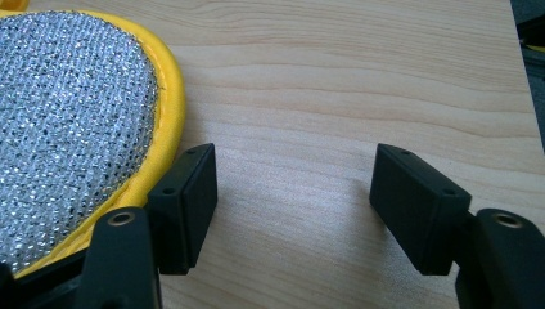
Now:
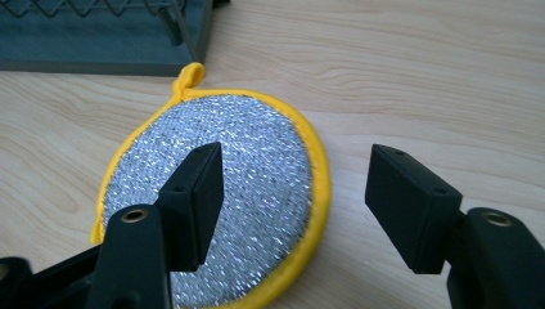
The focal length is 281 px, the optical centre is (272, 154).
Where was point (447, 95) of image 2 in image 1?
[333, 23]
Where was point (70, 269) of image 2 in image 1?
on the gripper
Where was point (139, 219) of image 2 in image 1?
on the gripper
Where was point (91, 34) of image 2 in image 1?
out of view
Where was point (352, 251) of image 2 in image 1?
[221, 192]
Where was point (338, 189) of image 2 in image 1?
[208, 124]
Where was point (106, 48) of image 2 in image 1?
out of view
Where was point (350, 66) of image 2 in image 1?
[230, 0]
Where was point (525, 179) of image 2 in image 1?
[410, 95]
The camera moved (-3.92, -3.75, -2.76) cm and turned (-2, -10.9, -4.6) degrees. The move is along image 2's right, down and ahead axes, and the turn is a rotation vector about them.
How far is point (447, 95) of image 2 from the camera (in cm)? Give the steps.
Match in image 1: (333, 23)
Lens distortion: small
Without the rotation = (333, 23) rotated by (2, 10.9, 4.6) degrees = (406, 10)
Shift in y = 10 - 95 = -85 px
Pixels from centre = 10 - 154 = -144 px
Depth = (focal length * move down - pixels from centre * move ahead) / shift = (281 * (-3.75) - (-144) * (-2.76)) / (-85) = (-1053.75 - 397.44) / (-85) = -1451.19 / (-85) = 17.1 cm
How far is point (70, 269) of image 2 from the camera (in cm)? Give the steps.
Match in image 1: it moves with the camera, so can't triangulate
Depth ≈ 6.3 cm
